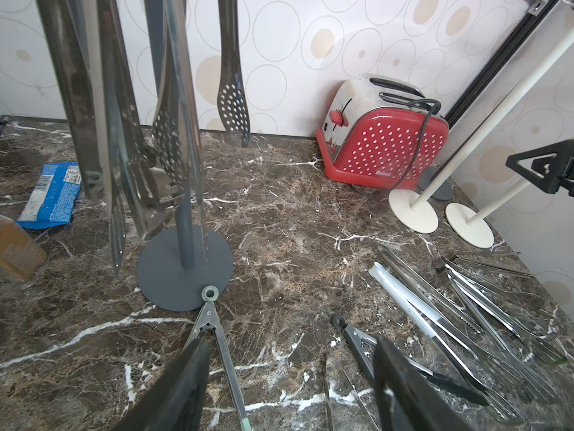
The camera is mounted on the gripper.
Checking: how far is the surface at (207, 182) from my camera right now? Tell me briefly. The depth is 0.495 m.
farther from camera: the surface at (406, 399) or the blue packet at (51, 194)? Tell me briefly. The blue packet at (51, 194) is the more distant one.
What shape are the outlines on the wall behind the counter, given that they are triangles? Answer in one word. Circles
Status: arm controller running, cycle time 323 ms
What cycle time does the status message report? 323 ms
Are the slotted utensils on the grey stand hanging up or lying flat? They are hanging up on the stand.
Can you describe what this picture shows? A dark marbled countertop holds a red and silver toaster, a grey stand with hanging utensils, a blue packet, white stands with round bases, and several tongs and whisks lying loose, with dark gripper fingers at the bottom edge.
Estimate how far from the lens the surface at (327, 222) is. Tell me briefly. The camera is 0.519 m from the surface at (327, 222).
